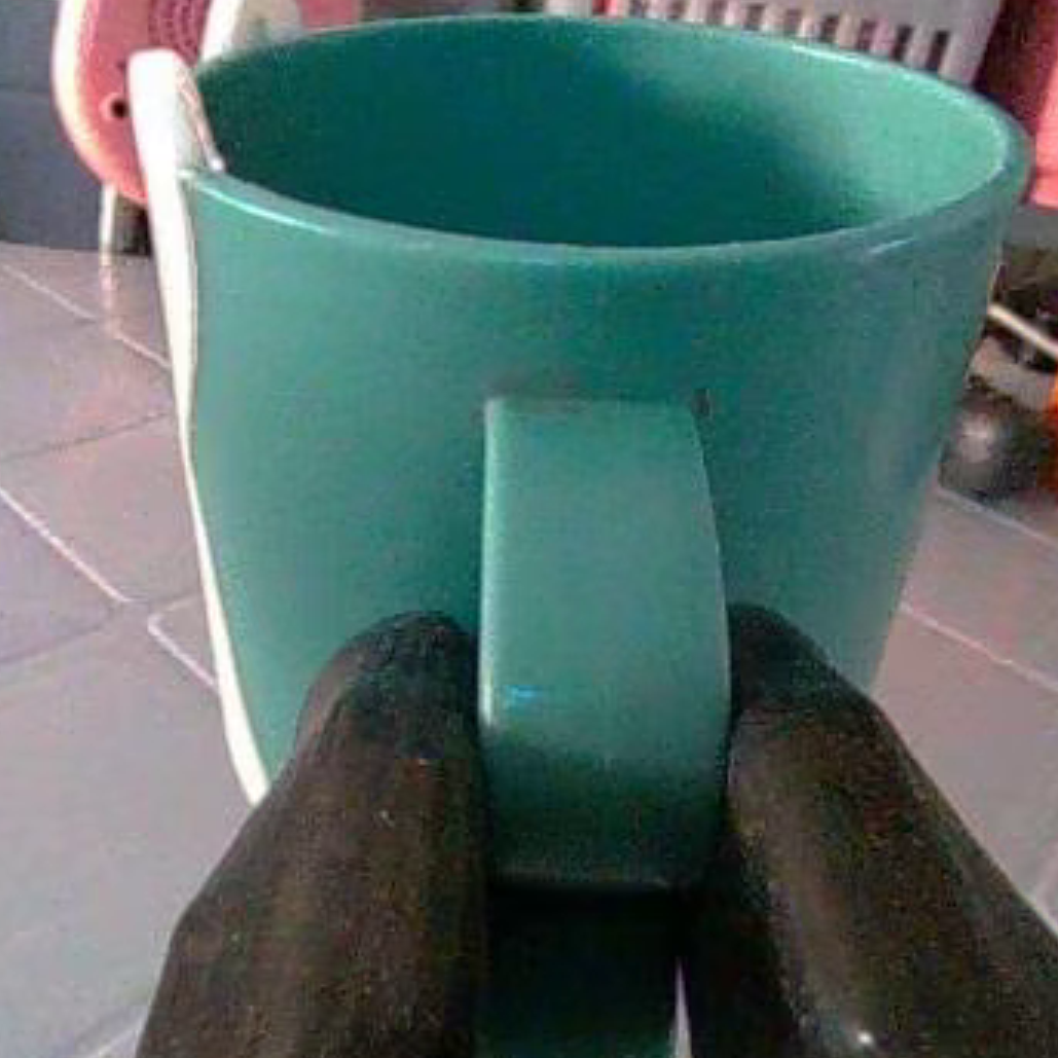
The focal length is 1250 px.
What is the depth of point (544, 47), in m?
0.160
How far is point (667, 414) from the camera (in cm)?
8.8
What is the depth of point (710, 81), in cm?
15.9
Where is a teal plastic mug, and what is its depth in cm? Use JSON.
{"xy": [578, 322], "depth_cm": 8.7}
